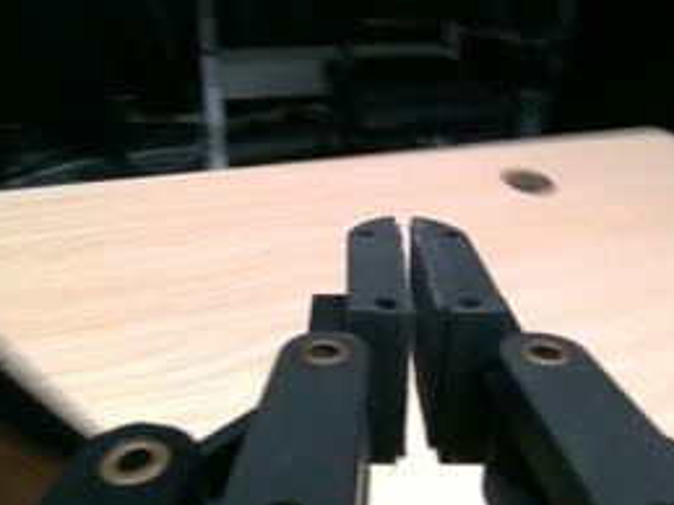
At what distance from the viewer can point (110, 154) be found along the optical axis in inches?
66.79

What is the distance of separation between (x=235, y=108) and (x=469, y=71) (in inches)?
34.30

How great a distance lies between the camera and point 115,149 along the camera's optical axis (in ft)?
5.499

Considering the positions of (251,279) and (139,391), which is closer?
(139,391)

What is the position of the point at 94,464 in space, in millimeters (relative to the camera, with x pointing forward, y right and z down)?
(58, -25, 22)

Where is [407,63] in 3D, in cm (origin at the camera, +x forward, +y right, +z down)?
(155.0, 19.3, -51.5)

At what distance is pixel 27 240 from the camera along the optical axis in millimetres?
433

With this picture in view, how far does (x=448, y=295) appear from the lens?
8.5 centimetres

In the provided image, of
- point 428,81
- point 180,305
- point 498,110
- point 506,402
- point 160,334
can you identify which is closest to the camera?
point 506,402

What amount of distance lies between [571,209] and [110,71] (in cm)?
141.0

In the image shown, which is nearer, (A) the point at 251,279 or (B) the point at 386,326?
(B) the point at 386,326

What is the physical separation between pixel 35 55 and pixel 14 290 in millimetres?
1526

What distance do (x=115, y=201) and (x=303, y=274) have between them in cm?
18.5

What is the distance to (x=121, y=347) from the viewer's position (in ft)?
1.136

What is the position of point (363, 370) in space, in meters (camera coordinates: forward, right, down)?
(0.070, 0.003, 0.015)

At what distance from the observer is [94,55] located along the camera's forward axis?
5.052 ft

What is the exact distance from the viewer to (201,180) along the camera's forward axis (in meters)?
0.522

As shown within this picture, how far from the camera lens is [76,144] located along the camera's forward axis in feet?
5.710

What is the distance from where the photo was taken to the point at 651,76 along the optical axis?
54.16 inches

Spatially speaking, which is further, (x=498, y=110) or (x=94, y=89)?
(x=94, y=89)

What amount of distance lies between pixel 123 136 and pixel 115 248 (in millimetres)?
1351

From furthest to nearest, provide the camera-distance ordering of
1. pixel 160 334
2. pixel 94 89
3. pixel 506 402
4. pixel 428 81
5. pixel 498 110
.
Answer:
1. pixel 94 89
2. pixel 428 81
3. pixel 498 110
4. pixel 160 334
5. pixel 506 402

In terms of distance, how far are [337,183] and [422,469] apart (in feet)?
1.001
